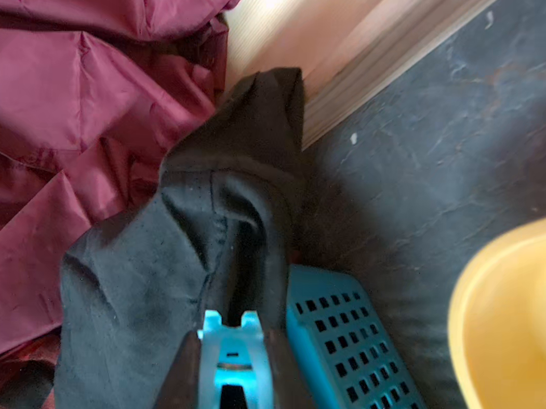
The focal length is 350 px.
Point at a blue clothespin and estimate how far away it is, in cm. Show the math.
Position in the image: (233, 350)
Opposite edges: (199, 377), (272, 378)
Span in pixels = √((272 − 199)² + (378 − 377)²) = 73 px
True span ≈ 1.6 cm
Depth = focal length × true span ÷ span in pixels = 350 × 1.6 ÷ 73 = 7.7 cm
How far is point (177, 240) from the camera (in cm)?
16.6
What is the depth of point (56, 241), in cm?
26.6
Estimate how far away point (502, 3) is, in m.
0.185
